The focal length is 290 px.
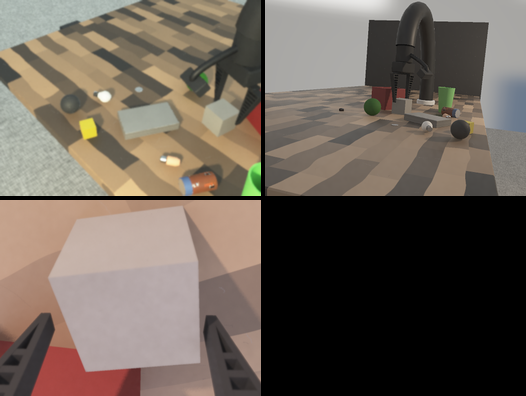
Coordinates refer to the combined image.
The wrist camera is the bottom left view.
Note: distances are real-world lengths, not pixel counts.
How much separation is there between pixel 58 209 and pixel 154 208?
0.047 metres

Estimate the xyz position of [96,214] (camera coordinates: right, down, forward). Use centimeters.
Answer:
(-1.7, -4.1, 14.3)

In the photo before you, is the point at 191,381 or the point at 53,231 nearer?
the point at 53,231

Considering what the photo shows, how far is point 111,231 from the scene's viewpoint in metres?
0.127

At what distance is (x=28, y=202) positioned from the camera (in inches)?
5.54

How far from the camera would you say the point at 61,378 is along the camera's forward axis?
7.19 inches

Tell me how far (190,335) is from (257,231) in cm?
6.9

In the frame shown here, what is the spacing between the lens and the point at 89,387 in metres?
0.180

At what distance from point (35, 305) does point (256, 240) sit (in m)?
0.133

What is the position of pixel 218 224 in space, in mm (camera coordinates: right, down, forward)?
(44, -37, 142)

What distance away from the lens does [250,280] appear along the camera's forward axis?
16.2cm

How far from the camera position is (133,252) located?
108mm

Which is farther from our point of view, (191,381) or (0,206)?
(191,381)

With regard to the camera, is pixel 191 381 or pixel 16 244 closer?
pixel 16 244

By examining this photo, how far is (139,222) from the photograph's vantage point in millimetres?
130

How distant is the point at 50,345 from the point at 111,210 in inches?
4.26

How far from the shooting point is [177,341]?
4.71 inches
